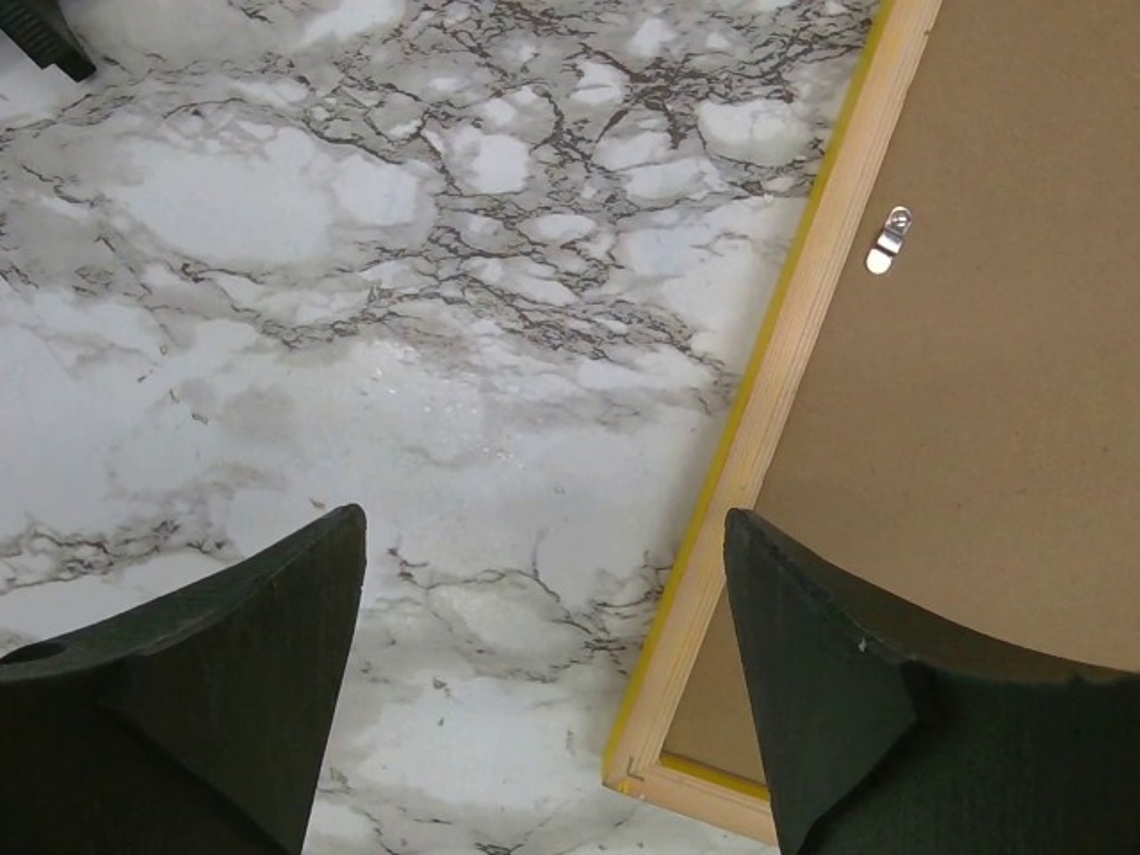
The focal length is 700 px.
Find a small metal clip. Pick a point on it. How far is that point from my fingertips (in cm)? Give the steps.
Where the fingertips would meet: pixel (544, 524), depth ≈ 14.9 cm
Small metal clip: pixel (887, 244), depth ≈ 23.7 cm
Forward = object depth − fingertip depth = 23.7 − 14.9 = 8.8 cm
Right of the fingertips ≈ 11.3 cm
Down from the fingertips ≈ -8.4 cm
Total distance = √(forward² + right² + down²) = √(8.8² + 11.3² + (-8.4)²) = 16.6 cm
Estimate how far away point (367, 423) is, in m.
0.26
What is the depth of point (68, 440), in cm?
26.0
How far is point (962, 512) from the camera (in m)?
0.24
